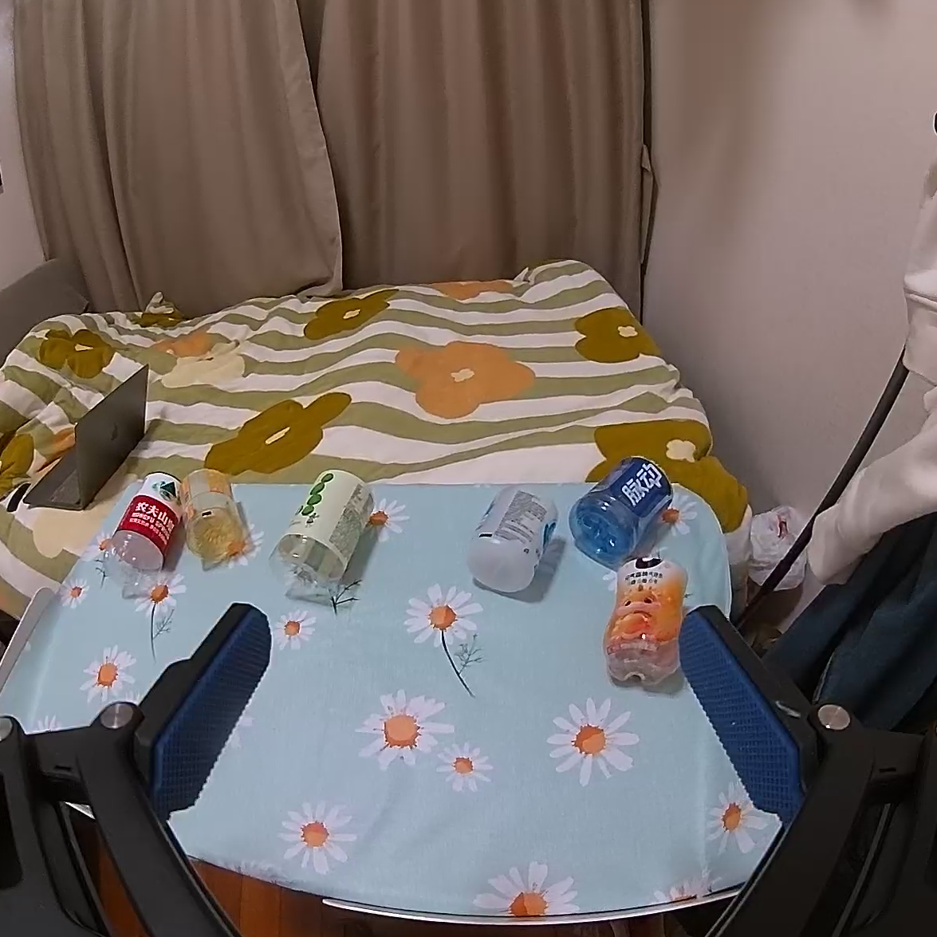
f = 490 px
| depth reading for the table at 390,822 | 26 centimeters |
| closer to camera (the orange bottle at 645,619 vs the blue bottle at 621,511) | the orange bottle |
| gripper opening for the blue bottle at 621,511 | 6 centimeters |
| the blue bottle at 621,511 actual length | 10 centimeters |
